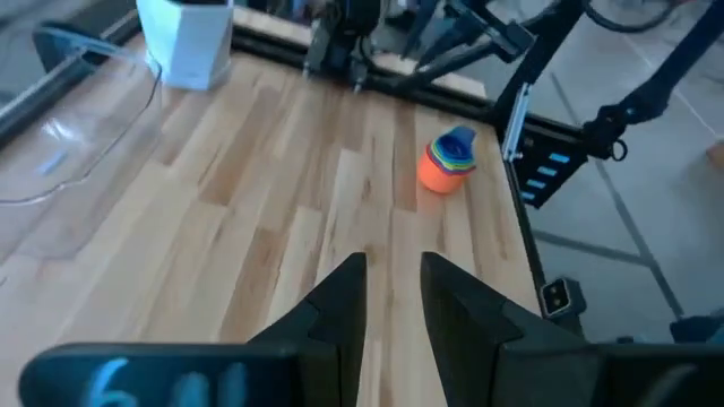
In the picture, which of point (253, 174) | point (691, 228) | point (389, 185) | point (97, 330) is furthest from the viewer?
point (691, 228)

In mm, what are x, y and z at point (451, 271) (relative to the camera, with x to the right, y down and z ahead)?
(22, 16, 91)

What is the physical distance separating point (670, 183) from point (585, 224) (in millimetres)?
1213

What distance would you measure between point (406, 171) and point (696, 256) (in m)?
2.580

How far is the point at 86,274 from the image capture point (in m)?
0.381

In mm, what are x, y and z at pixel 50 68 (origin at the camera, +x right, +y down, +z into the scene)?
(-448, -198, 518)

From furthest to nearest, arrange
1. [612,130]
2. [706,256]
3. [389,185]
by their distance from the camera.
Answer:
[706,256], [612,130], [389,185]

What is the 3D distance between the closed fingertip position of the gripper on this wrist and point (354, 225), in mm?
411

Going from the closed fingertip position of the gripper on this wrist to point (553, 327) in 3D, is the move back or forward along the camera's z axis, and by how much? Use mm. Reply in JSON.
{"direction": "back", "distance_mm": 46}

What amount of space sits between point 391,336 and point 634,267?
217.0 centimetres

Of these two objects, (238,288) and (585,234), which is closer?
(238,288)

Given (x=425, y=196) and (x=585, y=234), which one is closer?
(x=425, y=196)

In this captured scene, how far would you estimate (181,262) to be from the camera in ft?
1.369

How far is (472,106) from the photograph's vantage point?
80.2 centimetres

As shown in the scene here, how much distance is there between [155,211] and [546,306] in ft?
1.726

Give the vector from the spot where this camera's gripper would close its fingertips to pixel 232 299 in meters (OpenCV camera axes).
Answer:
(-0.157, 0.083, 0.297)

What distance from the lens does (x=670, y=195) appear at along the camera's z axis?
2.649 m

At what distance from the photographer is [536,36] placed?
2.154ft

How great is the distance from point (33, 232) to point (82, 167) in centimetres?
10.2

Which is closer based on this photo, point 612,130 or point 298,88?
point 298,88

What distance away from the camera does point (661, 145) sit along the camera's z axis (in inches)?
124.00

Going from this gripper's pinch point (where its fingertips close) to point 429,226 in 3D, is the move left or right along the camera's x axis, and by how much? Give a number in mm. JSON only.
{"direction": "right", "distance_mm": 89}

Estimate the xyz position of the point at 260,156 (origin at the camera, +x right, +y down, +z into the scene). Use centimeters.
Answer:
(-15.7, -7.7, 55.7)

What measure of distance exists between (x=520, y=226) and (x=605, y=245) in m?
1.849

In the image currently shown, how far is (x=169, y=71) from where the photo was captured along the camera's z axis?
58.2 centimetres

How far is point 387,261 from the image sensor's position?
1.627ft

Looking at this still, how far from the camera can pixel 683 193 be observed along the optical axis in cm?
271.1
